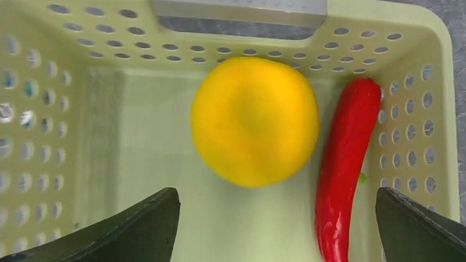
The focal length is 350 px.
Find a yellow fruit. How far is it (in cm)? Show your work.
Pixel: (255, 122)
Edge pixels: (255, 57), (255, 187)
Size in pixels = 187 - 57 = 130 px
True size ≈ 6.9 cm
Depth = focal length × true size / size in pixels = 350 × 6.9 / 130 = 18.6 cm
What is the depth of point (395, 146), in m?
0.210
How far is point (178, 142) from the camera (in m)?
0.222
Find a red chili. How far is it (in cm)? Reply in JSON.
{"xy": [354, 119], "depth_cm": 21.3}
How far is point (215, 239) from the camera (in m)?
0.222
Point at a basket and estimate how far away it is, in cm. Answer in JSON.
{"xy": [86, 77], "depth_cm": 21.1}
